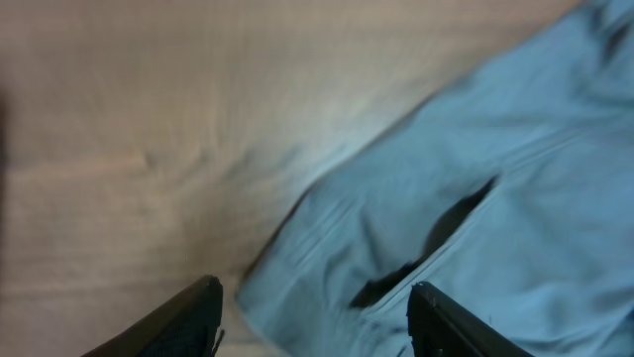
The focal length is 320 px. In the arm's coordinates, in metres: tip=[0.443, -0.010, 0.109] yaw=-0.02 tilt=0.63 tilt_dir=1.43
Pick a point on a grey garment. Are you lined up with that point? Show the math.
Grey garment: pixel (529, 124)
Spot straight below the gripper: (300, 261)
Offset right in the picture ≈ 0.171 m
Offset up in the picture ≈ 0.100 m
Picture right, in the arm's axes = (cos(yaw), sin(yaw)) = (cos(-0.02), sin(-0.02)) = (1.000, -0.020)
Picture up, in the arm's axes = (-sin(yaw), cos(yaw)) = (0.020, 1.000)
Move = offset right × picture right + offset up × picture up = 0.171 × (1.000, -0.020) + 0.100 × (0.020, 1.000) = (0.173, 0.097) m
Goal = tip + move = (0.443, -0.010) + (0.173, 0.097) = (0.616, 0.087) m
Length of the move = √(0.173² + 0.097²) = 0.198 m
Lined up (within 0.02 m)? 0.198 ≥ 0.02, so no
